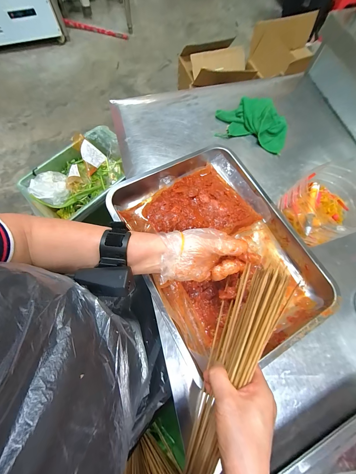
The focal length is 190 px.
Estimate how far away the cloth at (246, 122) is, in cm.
49.1
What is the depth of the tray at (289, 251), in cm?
36.6
